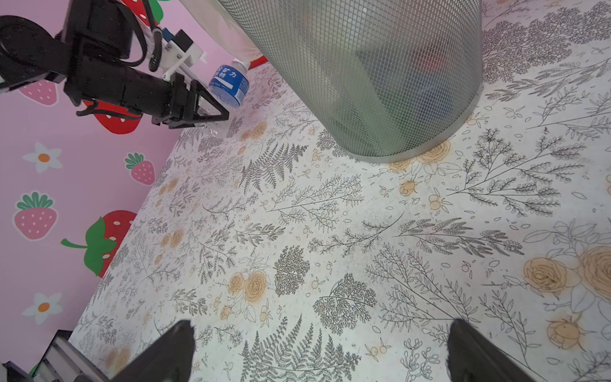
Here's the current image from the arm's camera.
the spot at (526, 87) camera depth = 278 millimeters
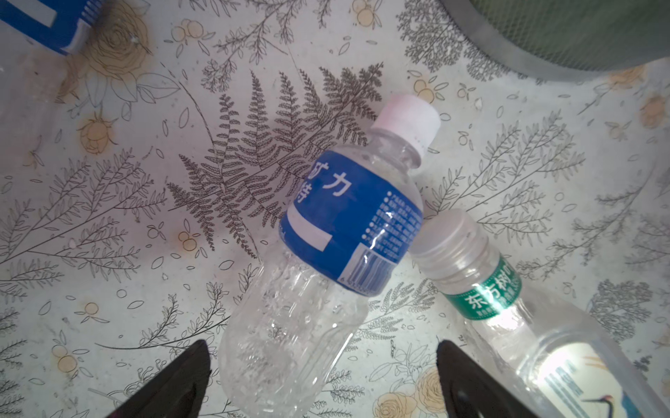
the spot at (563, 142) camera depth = 164 millimeters
